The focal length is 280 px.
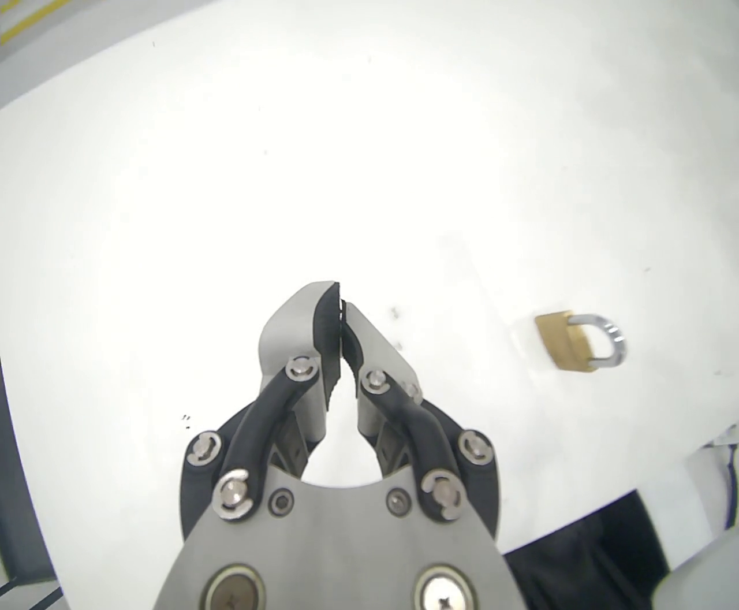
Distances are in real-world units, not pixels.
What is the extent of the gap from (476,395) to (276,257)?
0.651 feet

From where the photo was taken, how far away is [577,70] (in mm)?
249

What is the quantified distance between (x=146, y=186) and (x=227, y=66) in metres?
0.14

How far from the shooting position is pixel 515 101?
0.25 m

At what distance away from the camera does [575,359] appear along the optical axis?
0.622 feet

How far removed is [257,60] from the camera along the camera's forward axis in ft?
0.85

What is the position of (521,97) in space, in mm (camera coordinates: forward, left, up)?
(247, -163, 200)

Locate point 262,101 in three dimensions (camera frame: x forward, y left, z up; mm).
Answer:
(254, 82, 196)

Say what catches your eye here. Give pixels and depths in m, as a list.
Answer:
- white table (403,144): 0.245 m
- small brass padlock (569,343): 0.189 m

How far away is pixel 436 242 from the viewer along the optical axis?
23.4 centimetres

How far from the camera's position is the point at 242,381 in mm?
223

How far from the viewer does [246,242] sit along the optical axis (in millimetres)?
239

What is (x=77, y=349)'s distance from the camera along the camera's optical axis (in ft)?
0.76

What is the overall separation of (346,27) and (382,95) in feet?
0.30

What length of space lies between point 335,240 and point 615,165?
0.887 feet
